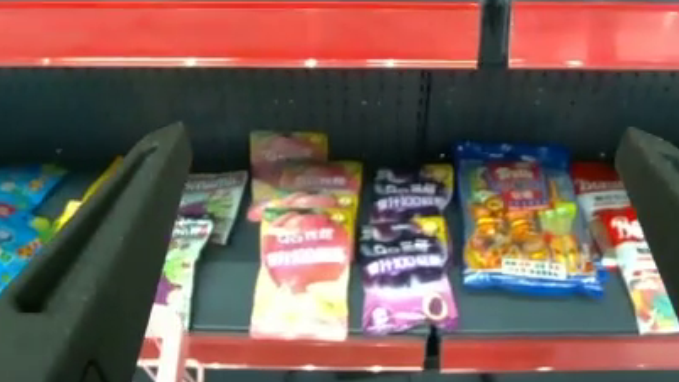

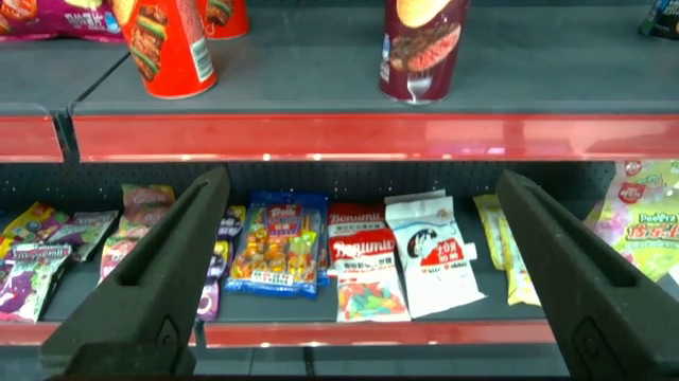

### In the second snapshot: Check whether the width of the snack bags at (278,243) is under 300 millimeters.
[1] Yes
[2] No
[1]

